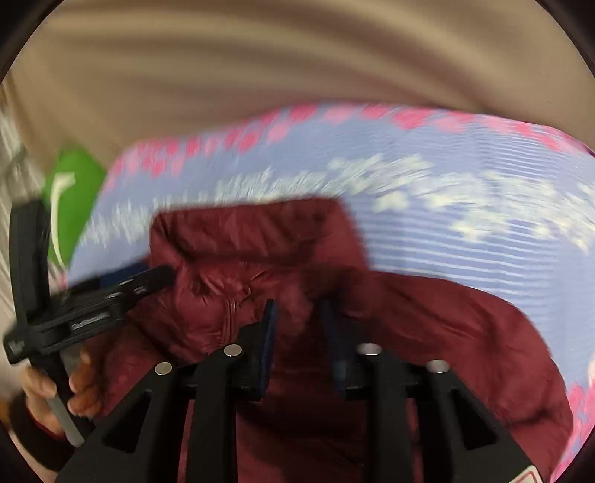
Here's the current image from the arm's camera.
The point at (305, 65) has a depth from the camera of 6.9 inches.
Between the point at (437, 247) and the point at (441, 346), the one closer to the camera is the point at (441, 346).
The estimated depth of the point at (266, 352) from the camera is 3.0 inches.
The distance from the camera to the point at (370, 92) is 7.7 inches.
The camera is separated from the point at (172, 109) by 9.8 inches.
The direct distance between the point at (351, 79) and the point at (305, 65) works out to 1.9 inches.
From where the picture was taken, the point at (351, 79) is about 7.2 inches away.
